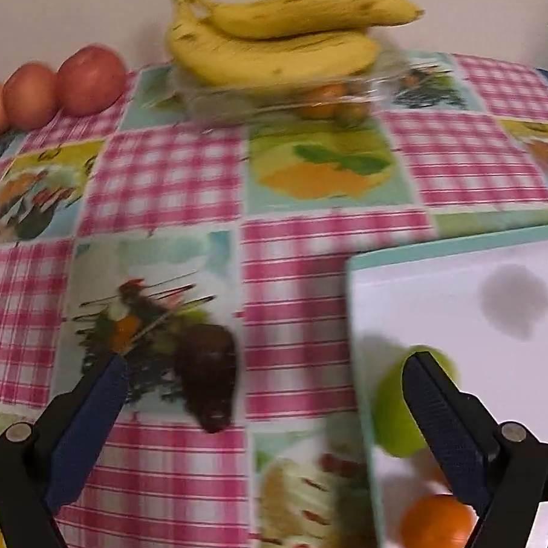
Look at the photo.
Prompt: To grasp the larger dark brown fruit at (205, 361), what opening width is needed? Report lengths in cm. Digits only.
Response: 2.7

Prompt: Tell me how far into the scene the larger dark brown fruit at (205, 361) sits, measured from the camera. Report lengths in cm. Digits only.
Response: 16.8

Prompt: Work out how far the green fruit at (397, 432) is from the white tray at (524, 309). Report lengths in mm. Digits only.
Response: 121

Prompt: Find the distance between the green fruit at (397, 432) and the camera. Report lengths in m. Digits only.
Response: 0.141

